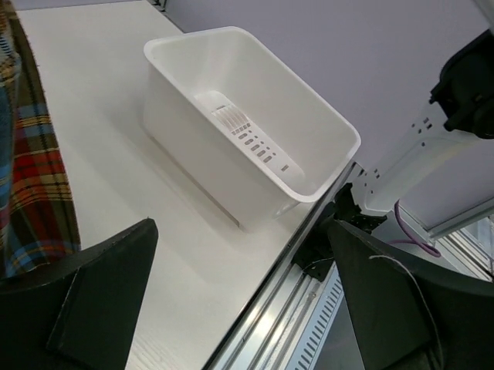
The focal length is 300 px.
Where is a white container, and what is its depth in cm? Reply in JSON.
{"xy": [261, 142], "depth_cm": 66.8}
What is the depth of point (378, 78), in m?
0.693
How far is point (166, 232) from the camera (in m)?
0.476
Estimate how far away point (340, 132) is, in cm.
59.6
